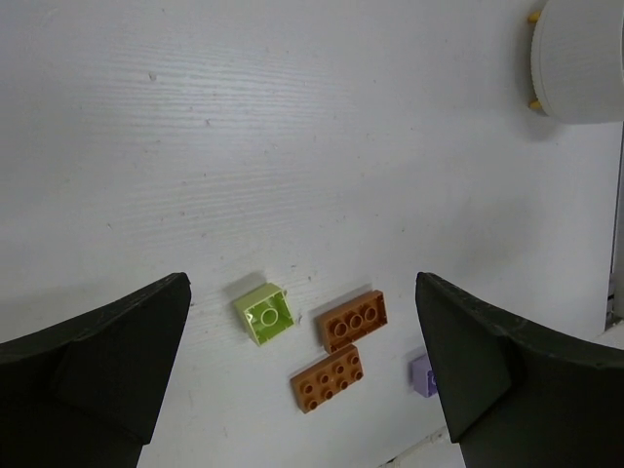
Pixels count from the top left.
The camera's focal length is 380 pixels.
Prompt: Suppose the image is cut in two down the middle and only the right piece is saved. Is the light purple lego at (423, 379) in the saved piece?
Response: yes

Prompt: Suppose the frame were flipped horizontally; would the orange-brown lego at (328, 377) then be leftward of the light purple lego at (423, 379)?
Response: no

